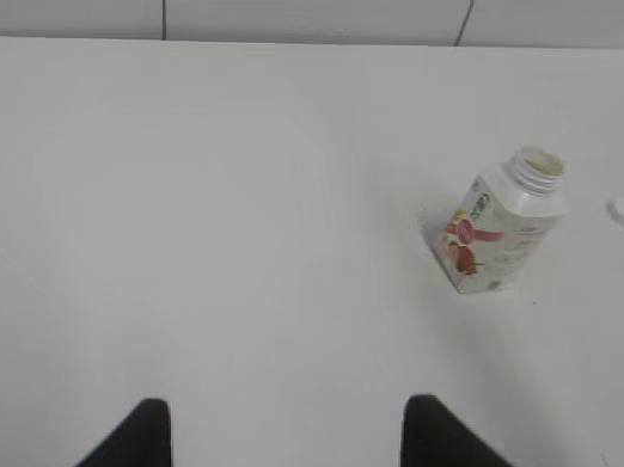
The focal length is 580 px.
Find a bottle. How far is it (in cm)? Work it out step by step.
Pixel: (512, 206)
Endpoints: (455, 285), (550, 154)
Size in the image = sqrt((550 - 455)^2 + (285 - 154)^2) = 162 px
Physical size ≈ 10.5 cm
Depth = focal length * physical size / size in the image = 580 * 10.5 / 162 = 37.6 cm
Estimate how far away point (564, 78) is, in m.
0.654
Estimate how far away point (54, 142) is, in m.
0.464
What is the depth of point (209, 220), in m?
0.432
